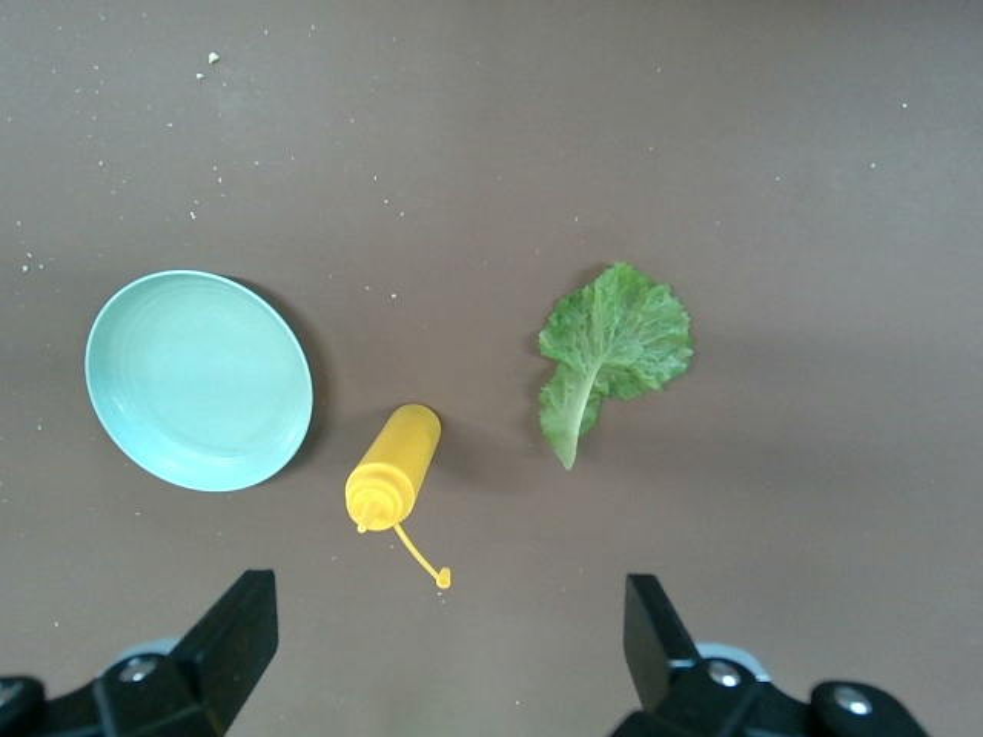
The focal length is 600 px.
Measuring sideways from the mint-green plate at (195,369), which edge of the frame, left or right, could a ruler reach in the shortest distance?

left

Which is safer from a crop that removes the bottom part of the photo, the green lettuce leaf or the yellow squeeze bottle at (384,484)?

the green lettuce leaf

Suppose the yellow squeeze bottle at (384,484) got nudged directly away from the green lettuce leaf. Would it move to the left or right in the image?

left

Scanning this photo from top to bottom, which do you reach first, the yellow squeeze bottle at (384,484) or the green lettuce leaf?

the green lettuce leaf

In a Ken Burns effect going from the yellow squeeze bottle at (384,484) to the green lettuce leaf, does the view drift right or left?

right

